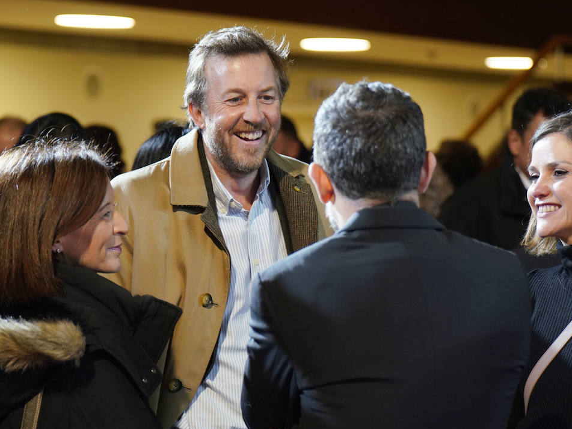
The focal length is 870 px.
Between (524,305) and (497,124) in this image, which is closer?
(524,305)

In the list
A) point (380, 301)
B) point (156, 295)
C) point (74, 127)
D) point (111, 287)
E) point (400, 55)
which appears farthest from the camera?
point (400, 55)

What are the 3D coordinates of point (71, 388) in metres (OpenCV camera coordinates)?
(-0.45, 0.37, 1.81)

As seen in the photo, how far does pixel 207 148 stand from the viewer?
8.37 ft

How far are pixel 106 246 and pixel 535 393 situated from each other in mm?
1114

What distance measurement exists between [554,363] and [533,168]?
0.56 m

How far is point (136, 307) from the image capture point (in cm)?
200

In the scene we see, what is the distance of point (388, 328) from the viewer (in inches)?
61.0

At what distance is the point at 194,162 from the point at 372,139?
984mm

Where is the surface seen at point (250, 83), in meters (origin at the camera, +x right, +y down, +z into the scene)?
(-0.10, -0.38, 2.51)

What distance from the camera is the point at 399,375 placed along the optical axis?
60.7 inches

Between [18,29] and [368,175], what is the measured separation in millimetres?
8229

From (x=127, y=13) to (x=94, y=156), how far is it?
6176 mm

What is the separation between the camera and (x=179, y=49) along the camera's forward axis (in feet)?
32.9

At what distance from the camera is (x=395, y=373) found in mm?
1542

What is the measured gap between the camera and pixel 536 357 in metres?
2.20

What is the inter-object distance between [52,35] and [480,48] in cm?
475

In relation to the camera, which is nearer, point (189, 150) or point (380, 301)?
point (380, 301)

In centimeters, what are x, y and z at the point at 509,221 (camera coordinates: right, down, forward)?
(108, 4, 419)

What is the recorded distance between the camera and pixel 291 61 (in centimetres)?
270

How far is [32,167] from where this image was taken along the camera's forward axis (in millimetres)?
1893

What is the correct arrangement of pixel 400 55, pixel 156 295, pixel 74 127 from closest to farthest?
pixel 156 295 < pixel 74 127 < pixel 400 55

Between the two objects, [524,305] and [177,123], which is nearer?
[524,305]
